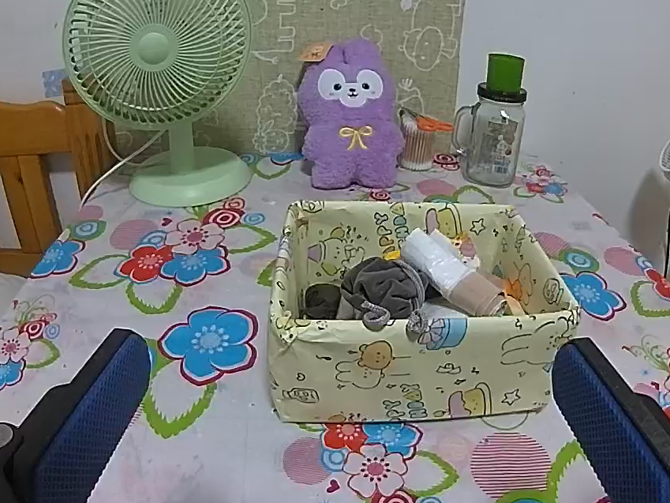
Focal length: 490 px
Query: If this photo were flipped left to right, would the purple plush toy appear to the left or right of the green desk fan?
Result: Left
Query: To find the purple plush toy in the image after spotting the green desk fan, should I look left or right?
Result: Right
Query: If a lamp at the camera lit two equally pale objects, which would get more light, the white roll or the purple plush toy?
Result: The white roll
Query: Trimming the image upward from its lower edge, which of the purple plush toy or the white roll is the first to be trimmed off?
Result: The white roll
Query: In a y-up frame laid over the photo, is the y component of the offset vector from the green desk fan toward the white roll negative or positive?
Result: Negative
